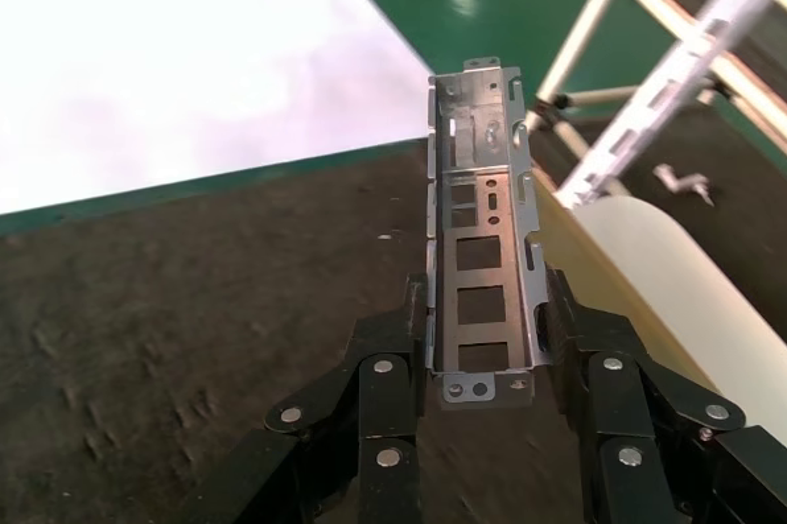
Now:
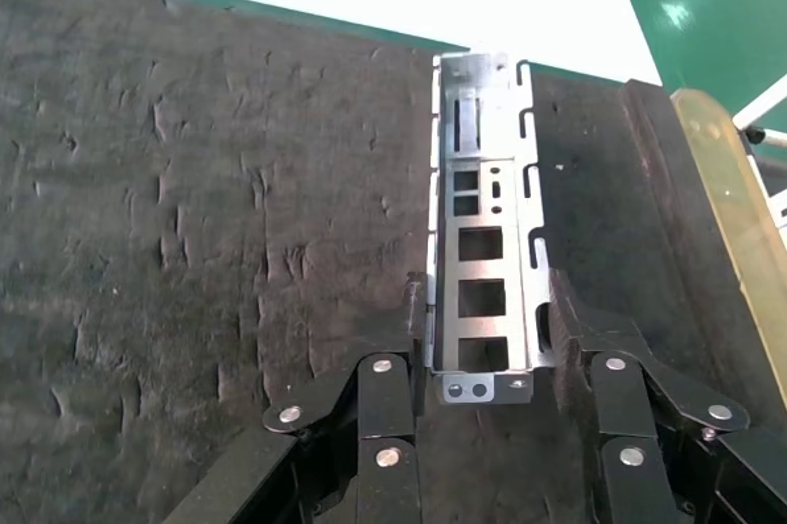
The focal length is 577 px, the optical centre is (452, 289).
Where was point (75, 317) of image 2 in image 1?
out of view
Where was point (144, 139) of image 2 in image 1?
[38, 362]
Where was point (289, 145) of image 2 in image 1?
[160, 315]
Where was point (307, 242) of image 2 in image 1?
[205, 386]
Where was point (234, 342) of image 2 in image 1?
[179, 490]
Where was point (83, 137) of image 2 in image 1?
out of view
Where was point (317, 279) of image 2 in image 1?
[225, 411]
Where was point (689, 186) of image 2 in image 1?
hidden
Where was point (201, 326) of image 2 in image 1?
[148, 489]
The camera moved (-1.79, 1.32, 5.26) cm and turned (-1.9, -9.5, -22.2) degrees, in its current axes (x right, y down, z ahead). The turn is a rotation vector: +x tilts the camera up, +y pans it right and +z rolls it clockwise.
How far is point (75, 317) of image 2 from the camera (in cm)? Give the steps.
Match in image 1: out of view, so can't triangulate
Depth: about 14.4 cm
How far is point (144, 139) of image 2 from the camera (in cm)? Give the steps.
Match in image 1: (38, 362)
Lens distortion: small
Without the rotation = (38, 362) rotated by (1.9, 9.5, 22.2) degrees = (173, 208)
Shift in y = 208 - 139 = 69 px
Pixels from centre = 208 - 289 = -81 px
Depth = (focal length * move down - pixels from centre * move ahead) / shift = (577 * 1.32 - (-81) * 5.26) / 69 = (761.64 - (-426.06)) / 69 = 1187.7 / 69 = 17.2 cm
